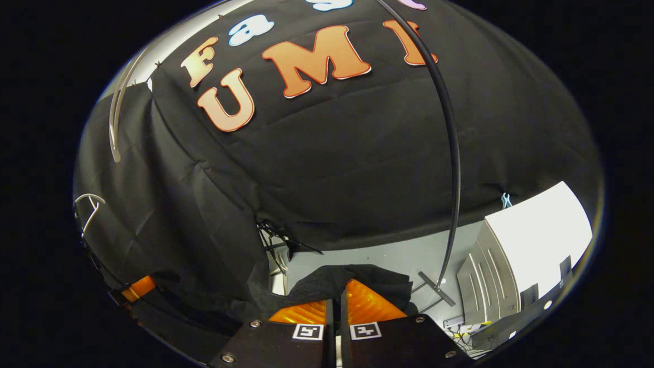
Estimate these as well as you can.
The z-distance from the camera to pixel 422,143 is 72 centimeters.
Of the two, pixel 262,205 and pixel 358,140, the one nearest the camera is pixel 358,140.
A straight line from pixel 358,140 to pixel 398,223 would be 63 centimeters long.
The depth at pixel 457,157 is 26 centimeters.
